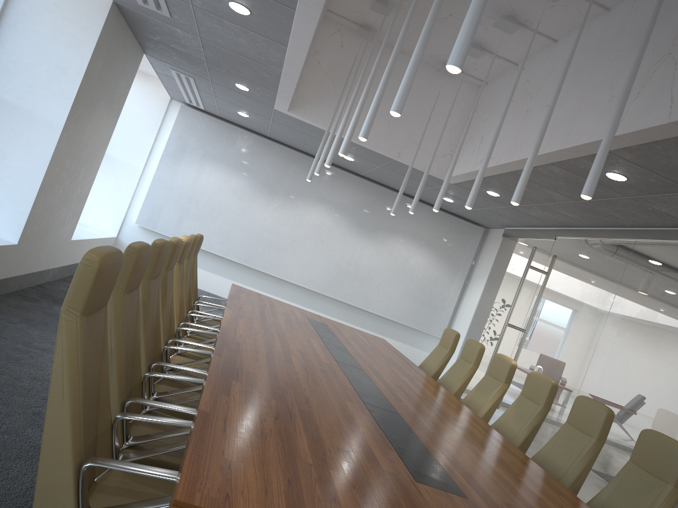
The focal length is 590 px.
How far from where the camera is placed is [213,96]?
9.66m

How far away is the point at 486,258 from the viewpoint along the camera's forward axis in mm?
11999

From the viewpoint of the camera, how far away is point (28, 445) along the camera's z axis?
3.51m

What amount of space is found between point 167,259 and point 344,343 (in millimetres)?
2415

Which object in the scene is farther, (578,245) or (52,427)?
(578,245)

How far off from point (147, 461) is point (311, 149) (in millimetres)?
8785

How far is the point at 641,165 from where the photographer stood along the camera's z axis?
5349 millimetres

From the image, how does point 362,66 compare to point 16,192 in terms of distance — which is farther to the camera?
point 362,66

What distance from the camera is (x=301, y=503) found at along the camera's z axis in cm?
196

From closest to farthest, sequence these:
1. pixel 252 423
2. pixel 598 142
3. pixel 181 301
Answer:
pixel 252 423 < pixel 598 142 < pixel 181 301

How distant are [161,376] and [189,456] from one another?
1.60m

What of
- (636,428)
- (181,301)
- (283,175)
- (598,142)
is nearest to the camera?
(598,142)

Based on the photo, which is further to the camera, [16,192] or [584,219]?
[584,219]

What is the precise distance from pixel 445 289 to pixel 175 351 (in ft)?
26.5

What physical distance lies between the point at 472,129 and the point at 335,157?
10.1 ft

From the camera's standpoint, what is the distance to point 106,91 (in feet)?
24.6

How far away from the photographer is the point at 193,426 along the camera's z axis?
2.36m

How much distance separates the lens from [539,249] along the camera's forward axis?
9982mm

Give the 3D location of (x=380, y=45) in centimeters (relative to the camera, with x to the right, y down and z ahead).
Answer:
(62, -312, 880)

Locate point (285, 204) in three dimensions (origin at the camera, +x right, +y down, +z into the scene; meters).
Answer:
(-1.07, -0.98, 11.67)

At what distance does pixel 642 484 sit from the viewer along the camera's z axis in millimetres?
3745

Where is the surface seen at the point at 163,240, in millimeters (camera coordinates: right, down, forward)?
(-1176, -91, 3929)

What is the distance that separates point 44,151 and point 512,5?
17.7 feet
